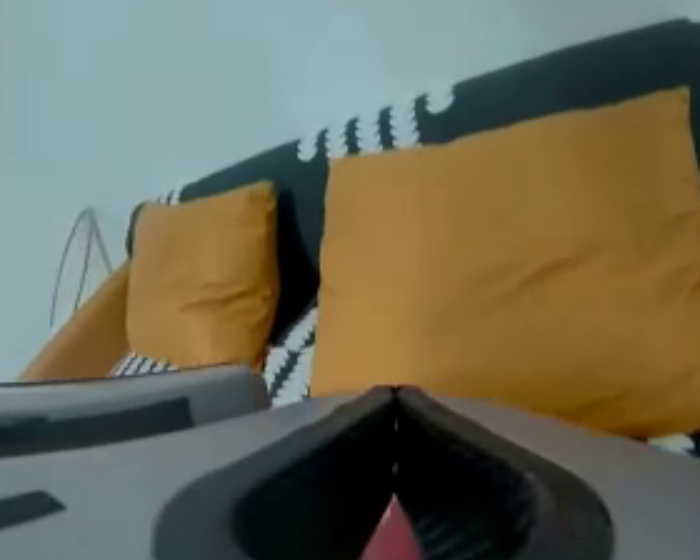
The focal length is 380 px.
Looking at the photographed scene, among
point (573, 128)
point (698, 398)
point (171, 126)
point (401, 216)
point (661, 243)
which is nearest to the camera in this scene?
point (698, 398)

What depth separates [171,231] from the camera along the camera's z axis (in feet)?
2.431

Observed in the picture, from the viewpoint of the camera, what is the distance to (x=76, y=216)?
1372mm

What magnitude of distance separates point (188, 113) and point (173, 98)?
5.1cm

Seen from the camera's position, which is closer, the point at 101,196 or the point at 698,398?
the point at 698,398

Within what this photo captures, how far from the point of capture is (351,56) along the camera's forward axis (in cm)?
53.8

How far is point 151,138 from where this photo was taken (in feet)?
2.870

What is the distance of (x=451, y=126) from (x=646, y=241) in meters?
0.306

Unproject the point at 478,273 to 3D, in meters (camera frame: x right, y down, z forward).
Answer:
(0.132, -0.004, 0.378)

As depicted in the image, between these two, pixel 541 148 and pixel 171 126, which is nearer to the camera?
pixel 541 148

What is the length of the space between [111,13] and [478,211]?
2.906 feet

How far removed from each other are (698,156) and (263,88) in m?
0.714

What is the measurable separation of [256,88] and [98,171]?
765mm

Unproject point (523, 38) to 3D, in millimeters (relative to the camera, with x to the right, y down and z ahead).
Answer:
(236, -328, 415)

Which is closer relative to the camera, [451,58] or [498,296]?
[498,296]

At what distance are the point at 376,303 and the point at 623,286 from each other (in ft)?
0.878

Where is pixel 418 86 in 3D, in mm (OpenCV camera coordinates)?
(103, -301, 531)

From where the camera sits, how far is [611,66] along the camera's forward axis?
1.172 feet

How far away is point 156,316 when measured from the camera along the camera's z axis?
0.751m

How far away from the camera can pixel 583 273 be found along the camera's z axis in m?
0.318

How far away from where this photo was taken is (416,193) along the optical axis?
44.2 centimetres

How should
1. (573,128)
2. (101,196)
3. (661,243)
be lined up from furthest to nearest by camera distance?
(101,196), (573,128), (661,243)

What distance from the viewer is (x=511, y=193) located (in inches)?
14.62
